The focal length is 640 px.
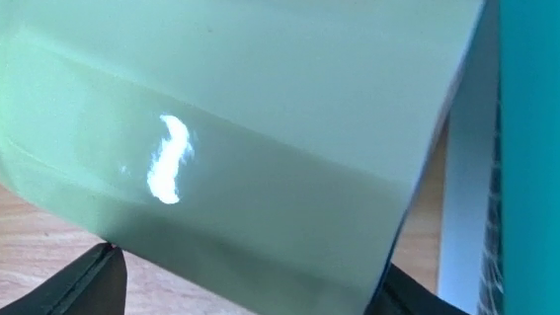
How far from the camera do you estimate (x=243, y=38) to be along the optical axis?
112 millimetres

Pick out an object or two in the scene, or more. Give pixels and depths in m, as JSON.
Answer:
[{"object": "pale green mug", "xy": [207, 156], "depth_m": 0.112}]

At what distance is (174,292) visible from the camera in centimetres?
21.3

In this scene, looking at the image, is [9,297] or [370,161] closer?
[370,161]

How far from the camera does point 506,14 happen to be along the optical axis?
0.17m

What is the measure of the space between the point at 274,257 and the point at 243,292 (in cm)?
1.3

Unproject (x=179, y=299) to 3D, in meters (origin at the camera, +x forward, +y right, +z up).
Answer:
(0.214, -0.034, -0.049)

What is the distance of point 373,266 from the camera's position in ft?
0.36

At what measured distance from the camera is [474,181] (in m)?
0.18

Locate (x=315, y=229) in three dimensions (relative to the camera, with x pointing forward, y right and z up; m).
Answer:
(0.110, 0.006, -0.012)

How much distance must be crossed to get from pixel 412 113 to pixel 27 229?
16.3 centimetres

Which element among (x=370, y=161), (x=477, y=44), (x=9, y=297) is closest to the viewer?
(x=370, y=161)

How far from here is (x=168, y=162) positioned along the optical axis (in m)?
0.12

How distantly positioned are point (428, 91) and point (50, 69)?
0.230 feet

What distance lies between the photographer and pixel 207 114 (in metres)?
0.11

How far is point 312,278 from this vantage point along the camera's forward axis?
0.11 meters

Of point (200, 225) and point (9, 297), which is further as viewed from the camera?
point (9, 297)

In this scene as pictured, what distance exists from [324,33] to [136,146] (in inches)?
1.56
